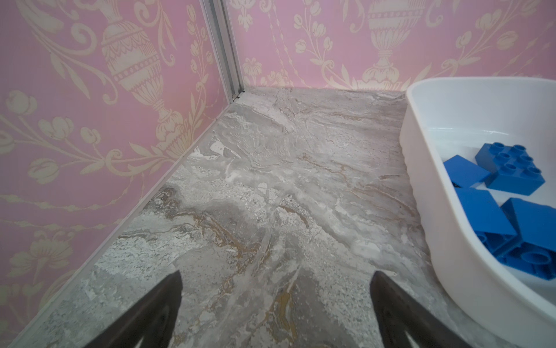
**In the end effector's frame, what displacement reaches the white tub seen at x=464, y=112? (Unit: inches) No need to be exact. Leave out the unit. Count left and down and forward as positive.**
[-9, -2, 7]

**How far should I advance the hand so its fingertips are level with the blue brick seen at x=504, y=179? (Unit: inches) No need to be exact. Leave out the unit.**
4

**Compared with the jaws, is the blue brick seen at x=504, y=179 on the left or the right?**
right

